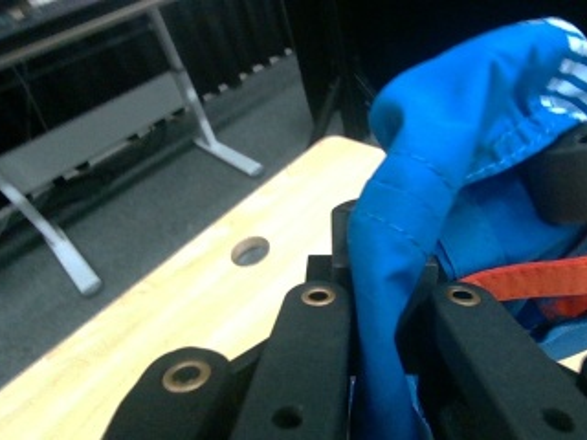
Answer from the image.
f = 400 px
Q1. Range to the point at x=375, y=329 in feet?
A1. About 0.2 feet.

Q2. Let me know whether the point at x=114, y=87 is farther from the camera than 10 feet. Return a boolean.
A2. False

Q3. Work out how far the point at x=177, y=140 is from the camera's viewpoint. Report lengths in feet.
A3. About 7.0 feet.

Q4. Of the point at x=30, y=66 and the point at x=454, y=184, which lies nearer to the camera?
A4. The point at x=454, y=184.

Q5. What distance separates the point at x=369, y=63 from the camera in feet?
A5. About 4.8 feet.

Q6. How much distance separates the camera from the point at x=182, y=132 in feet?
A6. About 7.1 feet.

